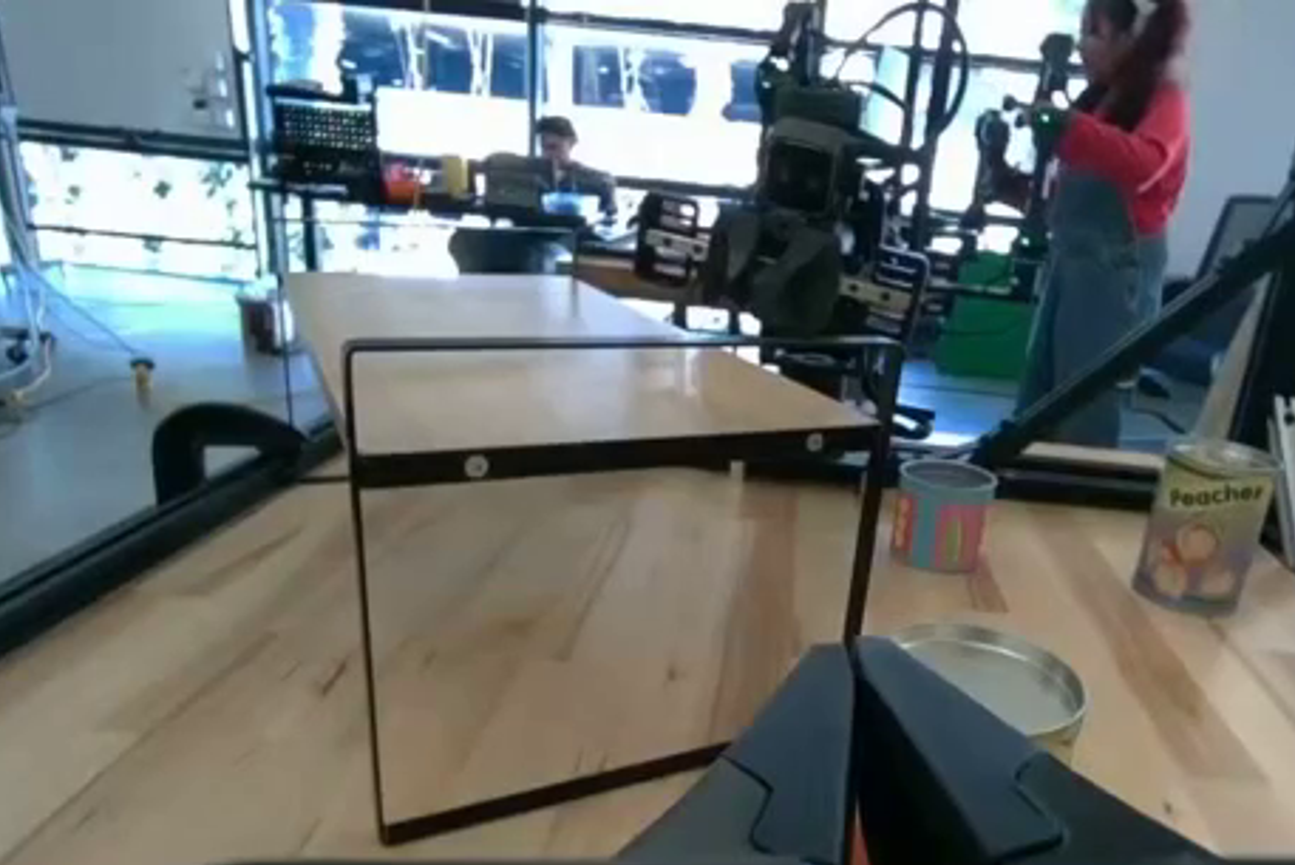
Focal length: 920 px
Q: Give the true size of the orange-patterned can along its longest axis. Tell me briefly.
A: 4.2 inches or so.
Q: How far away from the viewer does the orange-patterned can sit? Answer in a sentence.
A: It's 21.9 inches away.
